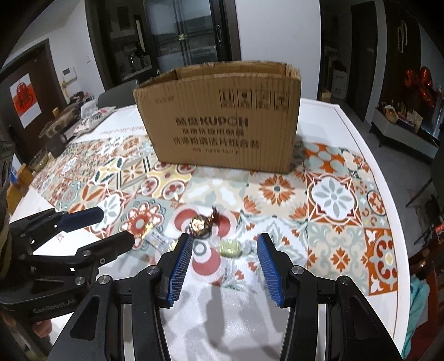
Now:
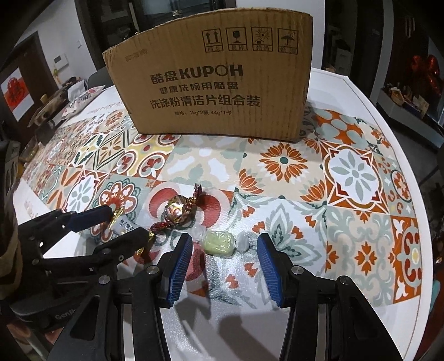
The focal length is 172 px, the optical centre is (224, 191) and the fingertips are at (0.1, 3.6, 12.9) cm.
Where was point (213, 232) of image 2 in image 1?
[225, 240]
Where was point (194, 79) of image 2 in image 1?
[211, 125]
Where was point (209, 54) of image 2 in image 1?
[224, 108]
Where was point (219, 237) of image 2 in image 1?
[230, 243]
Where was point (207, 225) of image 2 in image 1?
[221, 236]
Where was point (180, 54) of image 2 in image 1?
[201, 105]
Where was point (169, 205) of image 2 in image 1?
[194, 221]
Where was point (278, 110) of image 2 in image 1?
[273, 151]
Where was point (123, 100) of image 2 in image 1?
[149, 133]
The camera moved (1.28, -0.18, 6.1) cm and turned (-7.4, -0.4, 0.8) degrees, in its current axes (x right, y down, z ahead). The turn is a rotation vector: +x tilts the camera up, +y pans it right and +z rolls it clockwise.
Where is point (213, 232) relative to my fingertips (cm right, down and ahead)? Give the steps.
Match in image 1: (225, 240)
Lens distortion: small
Without the rotation = (225, 240) rotated by (7.4, 0.4, -0.8) degrees = (227, 217)
Disparity in y = 217 - 232 = -15 px
Pixels from centre = 217 - 191 = 26 px
Depth = (focal length * move down - pixels from centre * move ahead) / disparity = (172 * (-0.18) - 26 * 6.1) / (-15) = (-30.96 - 158.6) / (-15) = -189.56 / (-15) = 12.6 cm
Right of the camera = (x - centre x) * depth / focal length = (213 - 224) * 12.6 / 172 = -0.8 cm
Down from the camera = (y - centre y) * depth / focal length = (232 - 191) * 12.6 / 172 = 3.0 cm
From the fingertips = (right, down, depth) - fingertips = (-0.8, 3.0, 12.6) - (0.1, 3.6, 12.9) = (-0.9, -0.6, -0.3) cm
Would closing now pinch that exact spot? yes
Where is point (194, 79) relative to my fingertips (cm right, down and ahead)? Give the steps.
Match in image 1: (211, 125)
Lens distortion: too large to triangulate
Depth ~ 14.5 cm
Right of the camera ~ -3.1 cm
Down from the camera ~ -11.4 cm
From the fingertips = (right, down, depth) - fingertips = (-3.1, -11.4, 14.5) - (0.1, 3.6, 12.9) = (-3.2, -15.0, 1.6) cm
Would closing now pinch that exact spot? no
